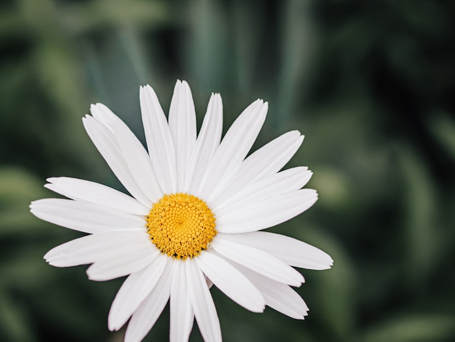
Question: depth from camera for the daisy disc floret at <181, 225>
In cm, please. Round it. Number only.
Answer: 19

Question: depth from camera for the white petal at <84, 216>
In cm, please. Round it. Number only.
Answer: 18

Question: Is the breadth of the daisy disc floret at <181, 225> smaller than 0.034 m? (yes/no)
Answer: Yes

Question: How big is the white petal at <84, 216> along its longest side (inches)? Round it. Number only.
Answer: 1

